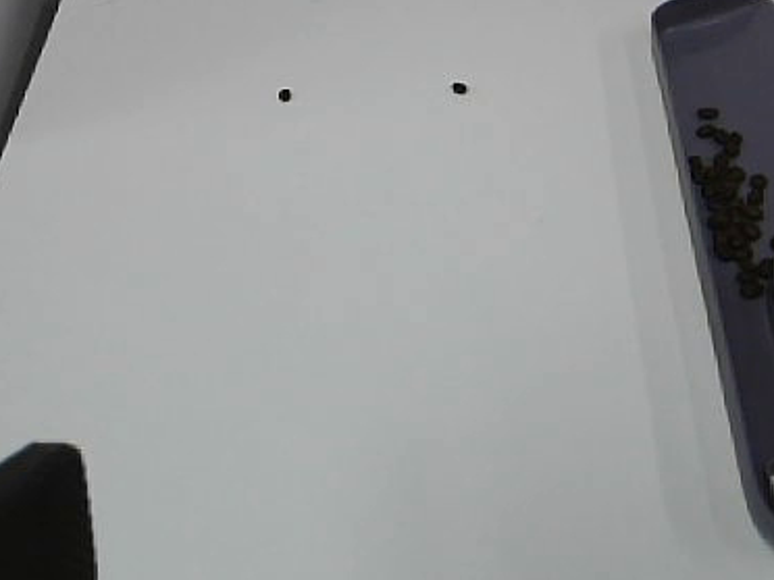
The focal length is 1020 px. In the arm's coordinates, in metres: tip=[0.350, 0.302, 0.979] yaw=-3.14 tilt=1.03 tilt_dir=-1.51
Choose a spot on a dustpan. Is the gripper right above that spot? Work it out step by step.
Dustpan: pixel (772, 165)
Where the gripper would land: below the picture
Error right in the picture ≈ 0.137 m
Error up in the picture ≈ 0.298 m
Picture right, in the arm's axes = (cos(yaw), sin(yaw)) = (cos(-3.14), sin(-3.14)) = (-1.000, -0.002)
Picture up, in the arm's axes = (-sin(yaw), cos(yaw)) = (0.002, -1.000)
Move = error right × picture right + error up × picture up = 0.137 × (-1.000, -0.002) + 0.298 × (0.002, -1.000) = (-0.136, -0.298) m
Target = tip + move = (0.350, 0.302) + (-0.136, -0.298) = (0.214, 0.004) m
Distance to move = √((-0.136)² + (-0.298)²) = 0.328 m
Lined up (within 0.02 m)? 0.328 ≥ 0.02, so no
